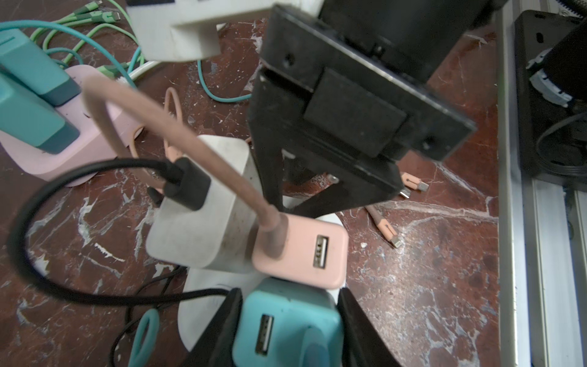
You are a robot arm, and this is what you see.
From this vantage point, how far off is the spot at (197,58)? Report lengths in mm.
101 millimeters.
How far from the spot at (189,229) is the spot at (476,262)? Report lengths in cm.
19.5 centimeters.
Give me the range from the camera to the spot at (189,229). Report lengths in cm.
8.2 centimeters.
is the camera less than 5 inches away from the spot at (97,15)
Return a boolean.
False
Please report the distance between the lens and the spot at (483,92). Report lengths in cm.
20.8 centimeters.
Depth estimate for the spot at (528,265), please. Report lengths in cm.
14.9 centimeters.
